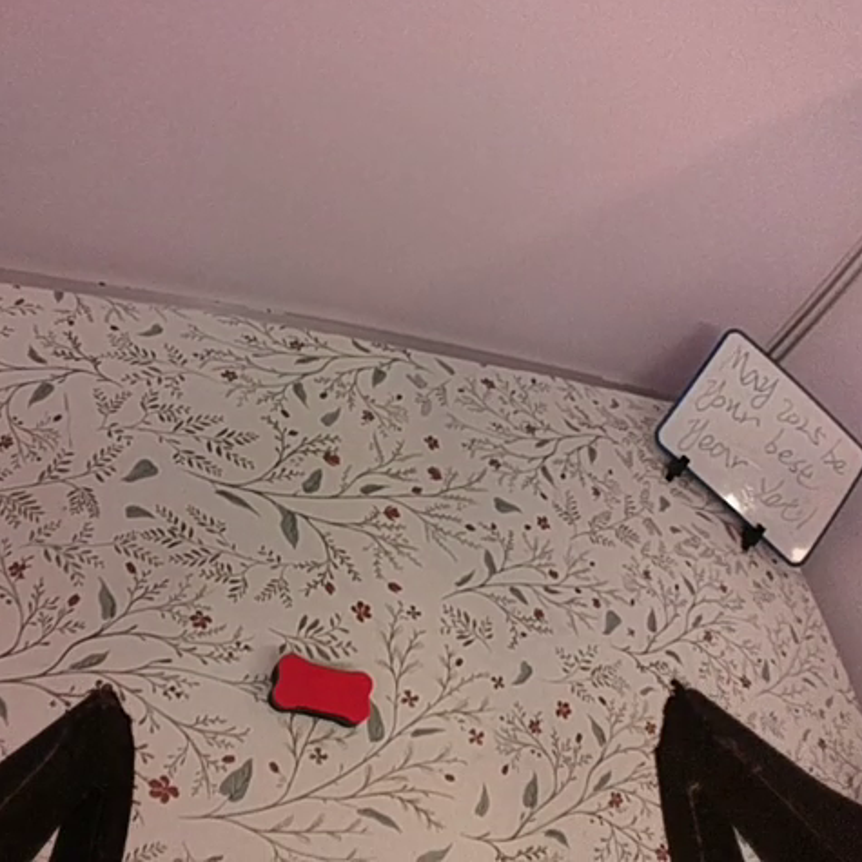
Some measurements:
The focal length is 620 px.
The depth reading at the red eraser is three hundred ninety-nine millimetres.
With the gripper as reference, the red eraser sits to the left.
